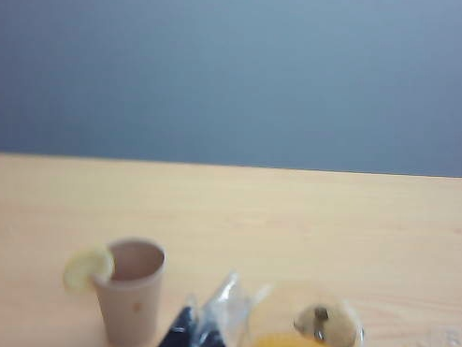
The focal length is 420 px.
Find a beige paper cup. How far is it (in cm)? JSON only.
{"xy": [131, 289], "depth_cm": 40.5}
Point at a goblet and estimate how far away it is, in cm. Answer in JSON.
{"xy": [299, 344], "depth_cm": 27.9}
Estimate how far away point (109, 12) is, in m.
1.40
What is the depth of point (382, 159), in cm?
167.7
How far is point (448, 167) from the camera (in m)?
1.81
